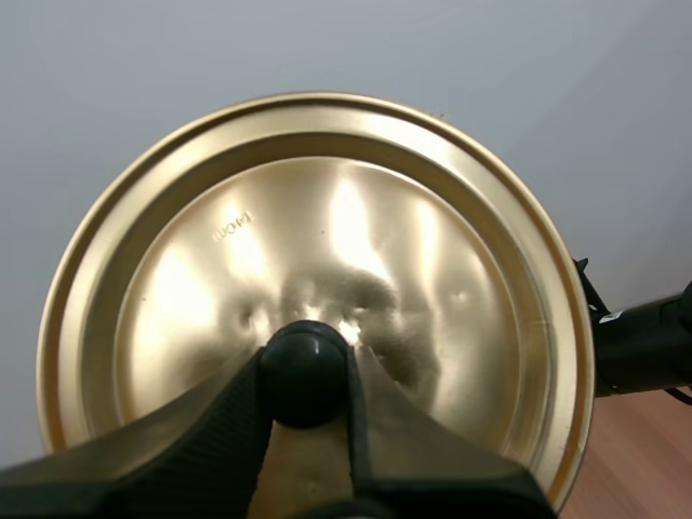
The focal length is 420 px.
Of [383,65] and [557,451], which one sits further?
[383,65]

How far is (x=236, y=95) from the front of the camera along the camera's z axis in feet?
1.139

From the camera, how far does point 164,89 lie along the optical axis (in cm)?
32.9

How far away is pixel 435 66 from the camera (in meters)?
0.384

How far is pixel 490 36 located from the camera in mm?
383

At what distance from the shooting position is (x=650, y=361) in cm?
26.8

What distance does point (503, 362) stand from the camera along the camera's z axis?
140 millimetres

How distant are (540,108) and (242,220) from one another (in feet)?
1.317

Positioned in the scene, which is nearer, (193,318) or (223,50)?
(193,318)

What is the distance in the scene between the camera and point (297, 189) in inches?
5.82

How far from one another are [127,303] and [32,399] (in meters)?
0.439

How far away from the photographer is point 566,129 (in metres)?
0.461

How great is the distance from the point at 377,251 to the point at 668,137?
0.542 m

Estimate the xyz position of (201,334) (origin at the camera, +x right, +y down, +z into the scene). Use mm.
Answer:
(-51, 26, 141)

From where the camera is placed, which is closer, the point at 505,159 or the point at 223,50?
the point at 223,50

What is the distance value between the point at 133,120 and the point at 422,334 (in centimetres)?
30.9

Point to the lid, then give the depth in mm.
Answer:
(411, 249), 145 mm

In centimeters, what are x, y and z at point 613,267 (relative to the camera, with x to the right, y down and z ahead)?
(37.7, 1.3, 60.6)
